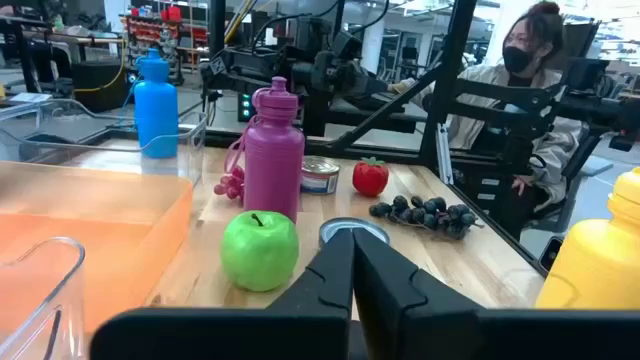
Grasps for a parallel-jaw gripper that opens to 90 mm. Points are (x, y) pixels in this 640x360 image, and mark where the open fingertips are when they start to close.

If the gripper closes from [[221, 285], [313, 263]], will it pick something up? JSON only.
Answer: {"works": false, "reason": "misses"}

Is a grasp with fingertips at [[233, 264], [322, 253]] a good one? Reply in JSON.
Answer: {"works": false, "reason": "slips"}

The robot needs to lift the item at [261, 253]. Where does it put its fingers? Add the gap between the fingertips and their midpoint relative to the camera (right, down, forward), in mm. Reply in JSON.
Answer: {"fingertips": [[214, 253], [302, 240]], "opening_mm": 90, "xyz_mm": [-61, 64, 323]}

